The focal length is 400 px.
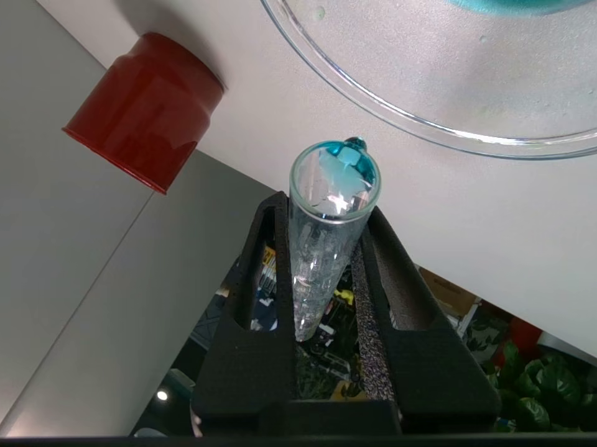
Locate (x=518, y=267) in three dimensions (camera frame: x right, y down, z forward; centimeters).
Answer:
(15.8, 3.1, 29.3)

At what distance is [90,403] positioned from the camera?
2.391 ft

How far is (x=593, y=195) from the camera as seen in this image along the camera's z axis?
169mm

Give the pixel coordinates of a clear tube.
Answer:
[327, 236]

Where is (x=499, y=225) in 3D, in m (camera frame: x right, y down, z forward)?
(0.123, 0.001, 0.248)

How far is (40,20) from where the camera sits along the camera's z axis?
366 mm

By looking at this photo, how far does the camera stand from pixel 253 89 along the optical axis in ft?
0.882

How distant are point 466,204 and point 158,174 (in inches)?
7.87

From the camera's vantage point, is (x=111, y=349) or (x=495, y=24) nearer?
(x=495, y=24)

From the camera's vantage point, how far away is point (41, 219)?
1.526ft

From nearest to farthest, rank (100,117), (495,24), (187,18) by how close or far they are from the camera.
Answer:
(495,24) < (187,18) < (100,117)

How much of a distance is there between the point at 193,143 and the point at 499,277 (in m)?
0.269

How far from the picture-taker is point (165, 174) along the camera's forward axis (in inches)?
10.94

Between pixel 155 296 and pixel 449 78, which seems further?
pixel 155 296

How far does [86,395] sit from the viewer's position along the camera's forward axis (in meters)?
0.702

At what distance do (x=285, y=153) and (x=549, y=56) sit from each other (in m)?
0.272

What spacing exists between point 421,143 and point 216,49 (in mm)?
138

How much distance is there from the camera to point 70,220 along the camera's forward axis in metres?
0.502

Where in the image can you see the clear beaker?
(333, 186)
